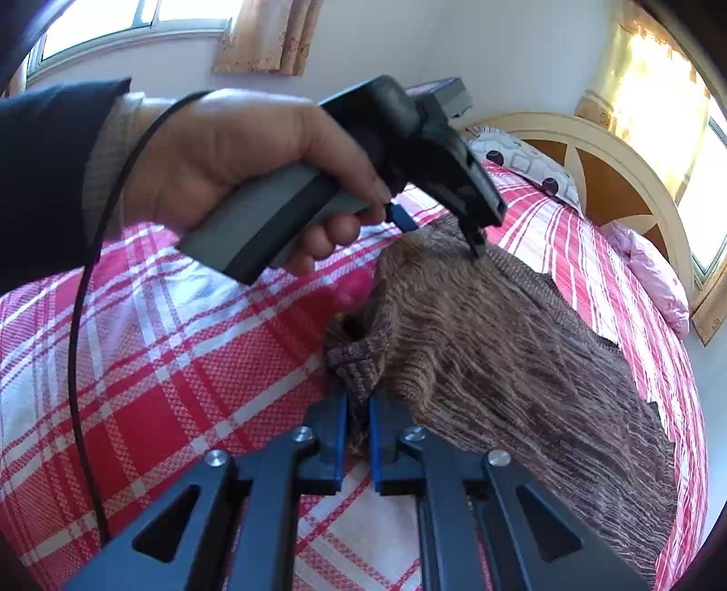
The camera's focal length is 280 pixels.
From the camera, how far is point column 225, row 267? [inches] Somewhere near 4.1 inches.
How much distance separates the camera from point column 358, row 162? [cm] Depth: 11.4 centimetres.
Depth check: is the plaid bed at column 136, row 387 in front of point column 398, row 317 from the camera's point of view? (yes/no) yes
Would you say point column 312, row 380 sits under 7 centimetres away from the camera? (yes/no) no
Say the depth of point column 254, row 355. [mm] Somewhere near 132 millimetres.
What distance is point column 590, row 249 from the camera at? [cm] Approximately 55.6 centimetres.
